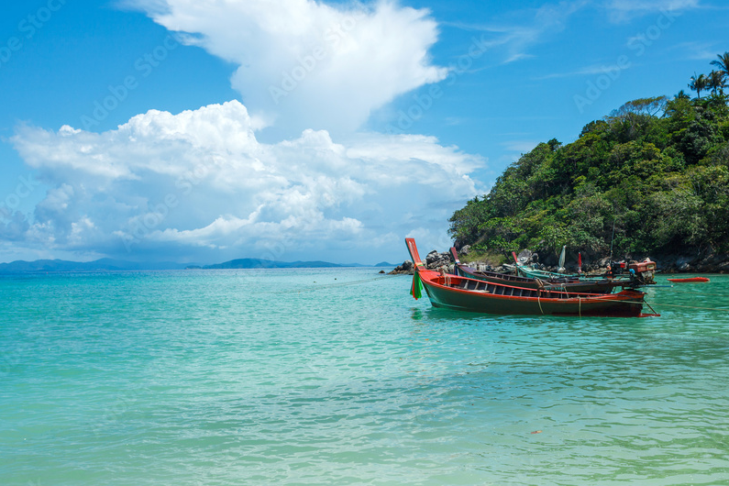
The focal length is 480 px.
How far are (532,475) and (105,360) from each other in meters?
13.9

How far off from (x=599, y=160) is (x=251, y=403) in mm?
59545

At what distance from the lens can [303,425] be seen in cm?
805

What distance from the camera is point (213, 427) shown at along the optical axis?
322 inches

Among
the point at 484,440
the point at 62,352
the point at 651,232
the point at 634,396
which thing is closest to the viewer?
the point at 484,440

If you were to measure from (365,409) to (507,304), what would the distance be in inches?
586

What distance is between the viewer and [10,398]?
10.9m

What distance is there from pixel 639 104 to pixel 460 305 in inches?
2097

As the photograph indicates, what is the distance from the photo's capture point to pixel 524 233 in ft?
197

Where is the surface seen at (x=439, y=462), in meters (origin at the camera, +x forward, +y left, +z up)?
(6.35, -0.99, -2.87)

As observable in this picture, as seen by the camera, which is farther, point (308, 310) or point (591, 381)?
point (308, 310)

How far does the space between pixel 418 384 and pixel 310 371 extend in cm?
315

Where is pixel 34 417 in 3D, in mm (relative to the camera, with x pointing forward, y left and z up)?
(9282, 6191, -3279)

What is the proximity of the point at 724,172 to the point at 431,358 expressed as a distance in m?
43.6

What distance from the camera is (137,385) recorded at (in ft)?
38.5

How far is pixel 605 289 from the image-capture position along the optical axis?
2150cm

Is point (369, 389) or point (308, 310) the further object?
point (308, 310)

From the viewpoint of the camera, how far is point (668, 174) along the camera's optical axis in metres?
49.1

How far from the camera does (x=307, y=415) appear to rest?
28.2 feet

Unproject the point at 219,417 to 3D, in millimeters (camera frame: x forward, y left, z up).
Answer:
(8743, 2577, -3116)

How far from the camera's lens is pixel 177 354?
16079mm

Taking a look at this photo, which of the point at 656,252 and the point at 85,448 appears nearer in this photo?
the point at 85,448

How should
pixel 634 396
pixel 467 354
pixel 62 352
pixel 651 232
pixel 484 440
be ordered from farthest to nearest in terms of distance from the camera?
pixel 651 232 → pixel 62 352 → pixel 467 354 → pixel 634 396 → pixel 484 440
